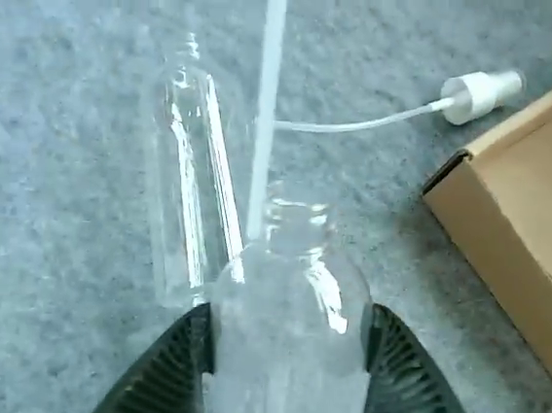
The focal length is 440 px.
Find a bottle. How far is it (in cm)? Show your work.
Position in the image: (193, 214)
Edges: (147, 174), (229, 168)
Size in the image = √((229 - 147)² + (174 - 168)²) = 82 px
Physical size ≈ 3.4 cm
Depth = focal length · physical size / size in the image = 440 · 3.4 / 82 = 18.2 cm
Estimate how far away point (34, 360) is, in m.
0.154
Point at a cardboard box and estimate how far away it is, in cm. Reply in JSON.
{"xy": [516, 198], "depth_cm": 22.0}
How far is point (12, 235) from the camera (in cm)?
16.6
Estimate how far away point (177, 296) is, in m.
0.172
